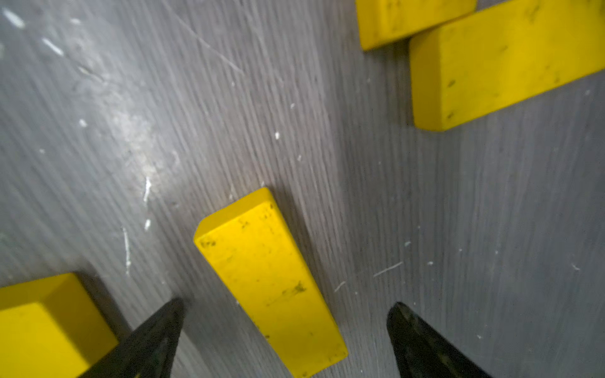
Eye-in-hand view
How far is the loose yellow bar seen at <272, 281> displaced sideways from the gripper fingers (cm)?
=> left 0.9 centimetres
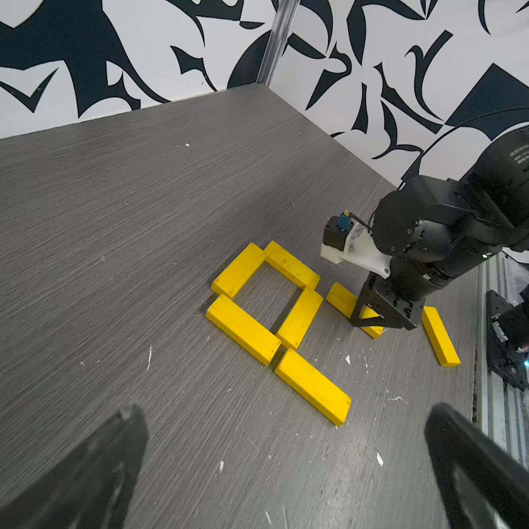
How far is the top bar seen at <239, 270> displaced sideways from the gripper fingers (cm)?
=> left 5.2 centimetres
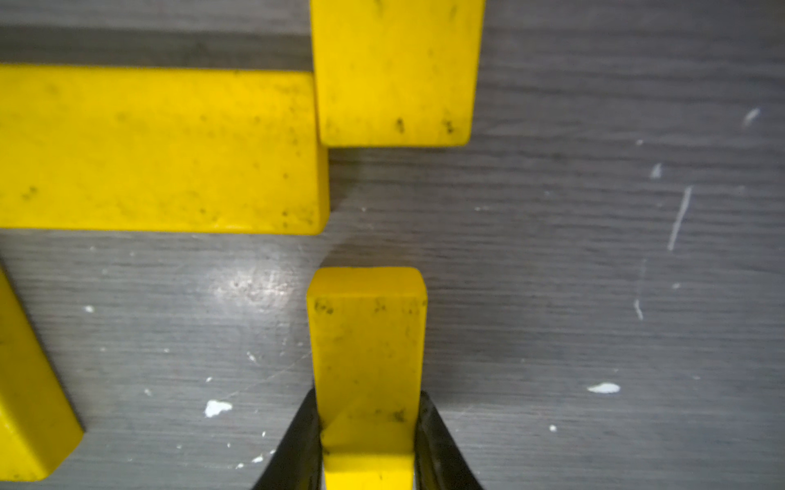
How far is the bar seen at <365, 340> displaced sideways from the gripper fingers (cm)?
=> left 0.5 centimetres
